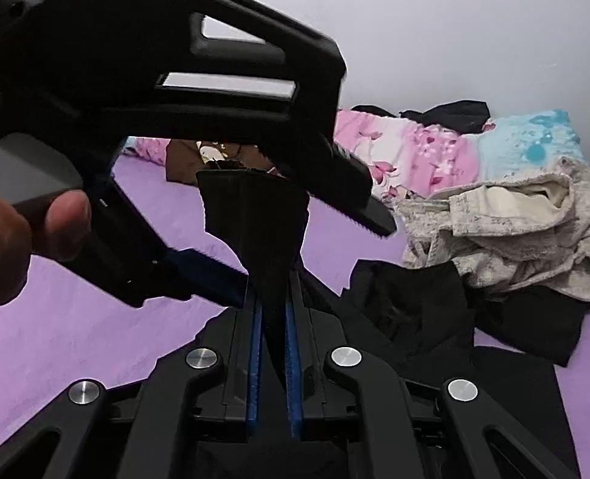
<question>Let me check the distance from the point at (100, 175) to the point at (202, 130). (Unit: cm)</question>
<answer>3.6 cm</answer>
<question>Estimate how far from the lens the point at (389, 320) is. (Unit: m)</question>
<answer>0.585 m</answer>
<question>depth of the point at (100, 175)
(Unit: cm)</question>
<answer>10.6 cm</answer>
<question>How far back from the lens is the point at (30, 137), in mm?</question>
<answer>89 mm</answer>
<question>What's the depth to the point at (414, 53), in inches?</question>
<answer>45.2 in</answer>
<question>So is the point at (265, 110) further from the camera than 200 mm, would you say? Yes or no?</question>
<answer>No</answer>
